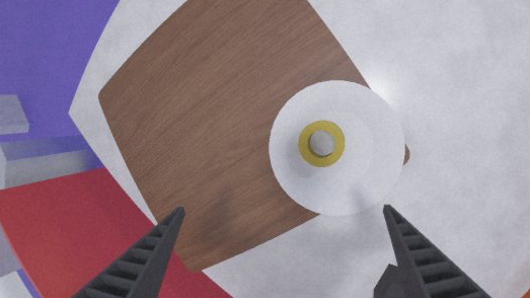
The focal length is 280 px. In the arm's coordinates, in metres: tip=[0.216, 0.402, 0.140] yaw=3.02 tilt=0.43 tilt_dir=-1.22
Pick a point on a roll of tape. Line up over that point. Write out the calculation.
Roll of tape: pixel (311, 153)
Where the gripper would land: (326, 152)
Offset right in the picture: about -0.015 m
Offset up in the picture: about 0.002 m
Picture right, in the arm's axes = (cos(yaw), sin(yaw)) = (cos(3.02), sin(3.02)) = (-0.993, 0.121)
Picture up, in the arm's axes = (-sin(yaw), cos(yaw)) = (-0.121, -0.993)
Move = offset right * picture right + offset up * picture up = -0.015 * (-0.993, 0.121) + 0.002 * (-0.121, -0.993) = (0.015, -0.004) m
Target = tip + move = (0.216, 0.402) + (0.015, -0.004) = (0.231, 0.398) m
Length of the move = sqrt(0.015^2 + (-0.004)^2) = 0.016 m
Already lined up (within 0.02 m)? 0.016 < 0.02, so yes
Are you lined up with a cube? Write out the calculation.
Cube: pixel (390, 294)
Where the gripper would land: (326, 152)
Offset right in the picture: about 0.085 m
Offset up in the picture: about -0.172 m
Picture right, in the arm's axes = (cos(yaw), sin(yaw)) = (cos(3.02), sin(3.02)) = (-0.993, 0.121)
Picture up, in the arm's axes = (-sin(yaw), cos(yaw)) = (-0.121, -0.993)
Move = offset right * picture right + offset up * picture up = 0.085 * (-0.993, 0.121) + (-0.172) * (-0.121, -0.993) = (-0.064, 0.181) m
Target = tip + move = (0.216, 0.402) + (-0.064, 0.181) = (0.152, 0.583) m
Length of the move = sqrt((-0.064)^2 + 0.181^2) = 0.192 m
Lined up (within 0.02 m)? 0.192 >= 0.02, so no
